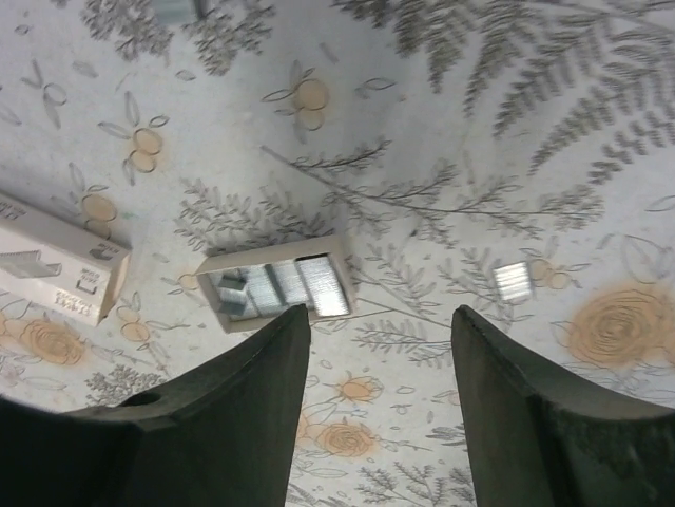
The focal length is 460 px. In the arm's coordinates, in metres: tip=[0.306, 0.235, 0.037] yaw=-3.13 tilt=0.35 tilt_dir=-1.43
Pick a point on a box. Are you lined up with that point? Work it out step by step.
Box: at (24, 252)
Where the gripper would land: (384, 261)
Offset right in the picture ≈ -0.131 m
Offset up in the picture ≈ 0.012 m
Picture right, in the arm's axes = (cos(yaw), sin(yaw)) = (cos(-3.13), sin(-3.13)) = (-1.000, -0.012)
Picture up, in the arm's axes = (-sin(yaw), cos(yaw)) = (0.012, -1.000)
Move = offset right × picture right + offset up × picture up = -0.131 × (-1.000, -0.012) + 0.012 × (0.012, -1.000) = (0.131, -0.010) m
New position = tip + move = (0.306, 0.235) + (0.131, -0.010) = (0.437, 0.225) m
Length of the move = √(0.131² + (-0.010)²) = 0.131 m
Lined up (within 0.02 m)? 0.131 ≥ 0.02, so no
